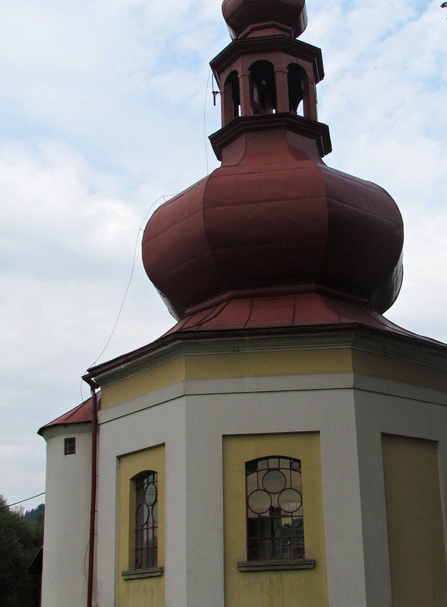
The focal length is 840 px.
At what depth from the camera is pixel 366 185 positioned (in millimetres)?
15518

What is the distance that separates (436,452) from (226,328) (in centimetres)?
408

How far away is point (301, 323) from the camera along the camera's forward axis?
12963 mm

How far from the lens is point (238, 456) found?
12.4m

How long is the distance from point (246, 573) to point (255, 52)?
10966mm

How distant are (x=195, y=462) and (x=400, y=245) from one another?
5.92 m

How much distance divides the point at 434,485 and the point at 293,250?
454 cm

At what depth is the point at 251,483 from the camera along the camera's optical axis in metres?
12.4

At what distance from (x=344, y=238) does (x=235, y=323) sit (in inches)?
100

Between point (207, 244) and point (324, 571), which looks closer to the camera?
point (324, 571)

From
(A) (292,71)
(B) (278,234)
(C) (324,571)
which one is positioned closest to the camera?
(C) (324,571)

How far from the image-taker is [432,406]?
1381 cm

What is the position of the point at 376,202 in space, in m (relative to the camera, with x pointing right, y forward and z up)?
(2.78, 15.26, 1.84)

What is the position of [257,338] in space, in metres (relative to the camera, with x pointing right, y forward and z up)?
(0.52, 12.84, -0.53)

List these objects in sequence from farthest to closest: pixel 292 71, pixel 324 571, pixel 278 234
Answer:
pixel 292 71 → pixel 278 234 → pixel 324 571

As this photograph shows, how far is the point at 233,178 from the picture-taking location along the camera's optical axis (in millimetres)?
15010

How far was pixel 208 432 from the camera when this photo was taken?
12.5m

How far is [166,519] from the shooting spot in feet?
41.0

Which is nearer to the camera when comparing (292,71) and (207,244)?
(207,244)

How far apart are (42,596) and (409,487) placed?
21.3 feet

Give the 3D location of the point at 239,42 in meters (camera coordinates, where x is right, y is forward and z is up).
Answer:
(0.34, 17.84, 5.47)

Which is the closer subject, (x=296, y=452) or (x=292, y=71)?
(x=296, y=452)

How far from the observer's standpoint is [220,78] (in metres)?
18.5
